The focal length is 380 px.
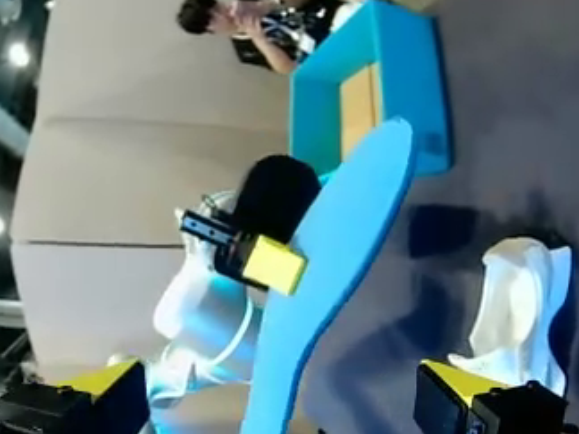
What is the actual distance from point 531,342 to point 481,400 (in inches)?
13.44

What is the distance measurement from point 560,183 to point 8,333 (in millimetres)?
6835

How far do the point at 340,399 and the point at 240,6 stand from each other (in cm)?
153.9

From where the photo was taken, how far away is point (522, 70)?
443 millimetres

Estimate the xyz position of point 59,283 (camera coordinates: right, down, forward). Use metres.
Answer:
(-1.098, 0.308, 1.541)

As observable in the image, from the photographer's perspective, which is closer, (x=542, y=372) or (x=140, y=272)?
(x=542, y=372)

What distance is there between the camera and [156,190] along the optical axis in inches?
68.73

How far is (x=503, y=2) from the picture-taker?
459 millimetres

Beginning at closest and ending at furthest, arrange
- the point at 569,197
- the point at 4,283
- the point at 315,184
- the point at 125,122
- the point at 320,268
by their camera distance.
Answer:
the point at 320,268 → the point at 315,184 → the point at 569,197 → the point at 125,122 → the point at 4,283

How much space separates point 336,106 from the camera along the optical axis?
36.99 inches

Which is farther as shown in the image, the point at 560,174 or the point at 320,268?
the point at 560,174

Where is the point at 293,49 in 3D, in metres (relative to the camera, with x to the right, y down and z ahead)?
(0.024, -0.805, 1.678)

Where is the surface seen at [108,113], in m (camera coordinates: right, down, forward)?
(-0.936, -0.545, 1.742)

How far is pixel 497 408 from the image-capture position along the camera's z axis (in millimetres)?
73

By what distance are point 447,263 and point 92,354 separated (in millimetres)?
1892

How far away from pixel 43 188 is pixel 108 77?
0.65 meters

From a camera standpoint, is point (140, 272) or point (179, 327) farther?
point (140, 272)

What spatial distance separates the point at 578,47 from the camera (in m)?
0.35

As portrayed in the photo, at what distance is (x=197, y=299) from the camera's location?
16.81 inches

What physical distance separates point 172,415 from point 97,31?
7.108 ft

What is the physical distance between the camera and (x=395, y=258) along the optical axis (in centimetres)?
72.5

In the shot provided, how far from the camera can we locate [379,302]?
764 mm

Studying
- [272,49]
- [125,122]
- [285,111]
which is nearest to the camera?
[272,49]
